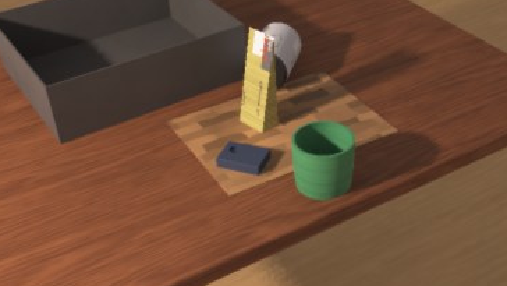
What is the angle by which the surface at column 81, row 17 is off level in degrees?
90

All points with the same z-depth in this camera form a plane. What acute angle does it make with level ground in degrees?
55

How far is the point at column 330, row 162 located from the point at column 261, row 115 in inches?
7.9

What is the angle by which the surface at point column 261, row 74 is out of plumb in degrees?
13

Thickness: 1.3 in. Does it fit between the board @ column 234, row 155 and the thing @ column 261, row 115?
Yes

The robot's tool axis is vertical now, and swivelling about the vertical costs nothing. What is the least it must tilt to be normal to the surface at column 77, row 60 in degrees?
0

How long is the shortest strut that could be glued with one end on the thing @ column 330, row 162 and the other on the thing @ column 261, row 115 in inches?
4.4

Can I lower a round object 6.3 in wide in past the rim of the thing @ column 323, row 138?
No

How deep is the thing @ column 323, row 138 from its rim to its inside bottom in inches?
2.8

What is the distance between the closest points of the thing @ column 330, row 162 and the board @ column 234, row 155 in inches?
2.0

